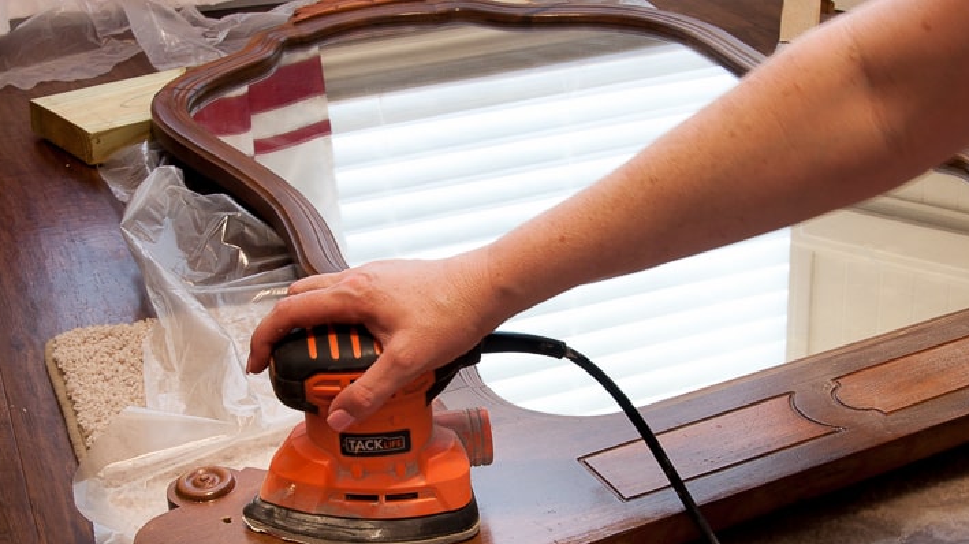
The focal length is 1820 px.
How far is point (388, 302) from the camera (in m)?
0.959
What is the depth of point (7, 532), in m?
1.137
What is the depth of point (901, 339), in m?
1.213
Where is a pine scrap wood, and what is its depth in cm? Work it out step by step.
Position in the image: (99, 115)
Opposite edges: (36, 134), (183, 70)
Size in pixels = √((183 − 36)² + (134 − 70)²) = 160 px
Actual size ≈ 15.7 cm
Distance from the camera = focal length × actual size ÷ size in pixels = 1820 × 15.7 ÷ 160 = 178.6 cm
